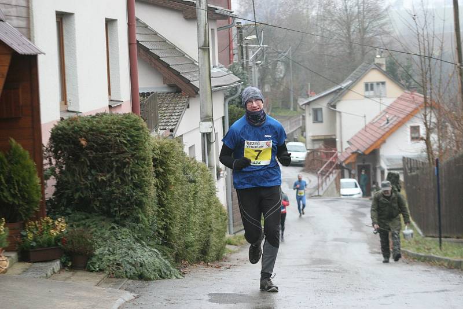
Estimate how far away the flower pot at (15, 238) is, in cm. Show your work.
Endpoints: (14, 222), (13, 251)
Real size ≈ 30.4 cm
Size in the image = √((14 - 13)² + (251 - 222)²) = 29 px
Focal length ≈ 1180 px
Depth = focal length · real size / size in the image = 1180 · 30.4 / 29 = 1237.0 cm
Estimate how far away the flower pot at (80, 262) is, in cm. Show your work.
Endpoints: (70, 259), (88, 259)
Real size ≈ 19.1 cm
Size in the image = 88 - 70 = 18 px
Depth = focal length · real size / size in the image = 1180 · 19.1 / 18 = 1252.1 cm
